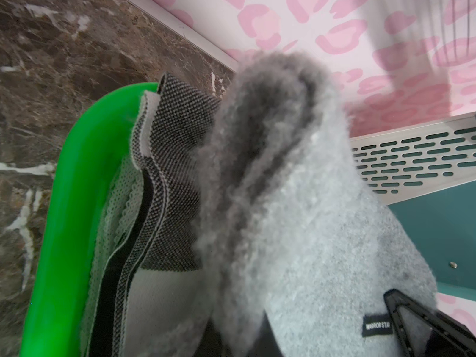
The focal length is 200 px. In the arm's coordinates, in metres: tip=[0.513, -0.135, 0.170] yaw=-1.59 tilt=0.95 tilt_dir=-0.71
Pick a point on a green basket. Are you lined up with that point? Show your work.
Green basket: at (97, 144)
Spot straight below the gripper: (143, 254)
Error right in the image ≈ -0.058 m
Error up in the image ≈ 0.070 m
Image right, in the arm's axes = (cos(yaw), sin(yaw)) = (cos(-1.59), sin(-1.59)) = (-0.019, -1.000)
Image up, in the arm's axes = (-sin(yaw), cos(yaw)) = (1.000, -0.019)
Move = error right × image right + error up × image up = -0.058 × (-0.019, -1.000) + 0.070 × (1.000, -0.019) = (0.071, 0.057) m
Goal = tip + move = (0.513, -0.135) + (0.071, 0.057) = (0.584, -0.078) m
Distance to move = √(0.071² + 0.057²) = 0.091 m
Lined up (within 0.02 m)? 0.091 ≥ 0.02, so no
